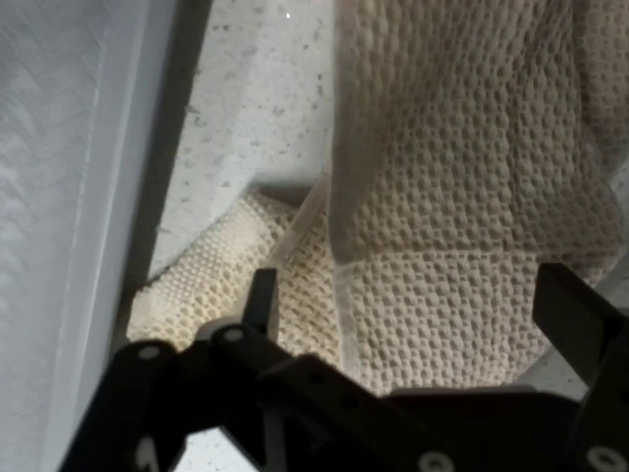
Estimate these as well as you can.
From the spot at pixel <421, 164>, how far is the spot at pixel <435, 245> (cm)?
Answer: It's about 2.8 cm.
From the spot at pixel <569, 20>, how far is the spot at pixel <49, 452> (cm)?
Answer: It's about 28.6 cm.
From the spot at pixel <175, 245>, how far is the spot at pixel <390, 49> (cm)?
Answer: It's about 11.2 cm.
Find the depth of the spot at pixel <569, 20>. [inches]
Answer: Looks like 6.0 in.
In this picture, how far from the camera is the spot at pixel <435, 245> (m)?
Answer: Close to 0.163 m.
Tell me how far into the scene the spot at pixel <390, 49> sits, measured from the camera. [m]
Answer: The camera is 0.135 m from the spot at pixel <390, 49>.
